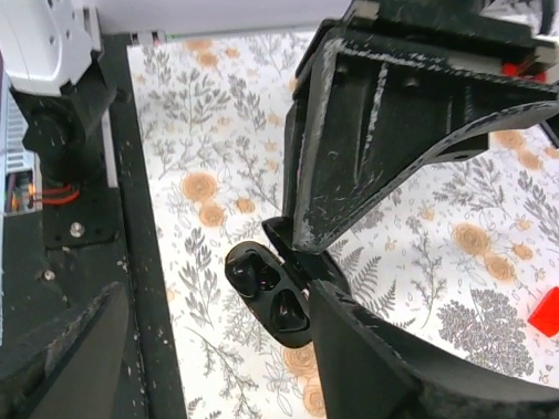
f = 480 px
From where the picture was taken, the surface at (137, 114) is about 0.582 m away.
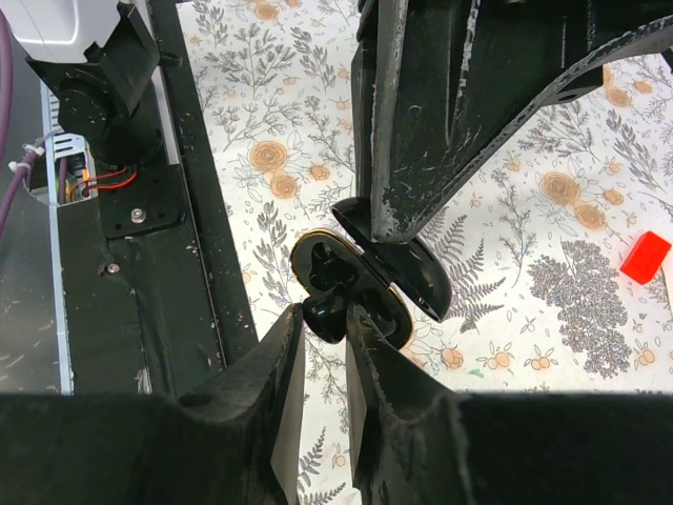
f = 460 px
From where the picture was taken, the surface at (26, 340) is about 0.374 m away.
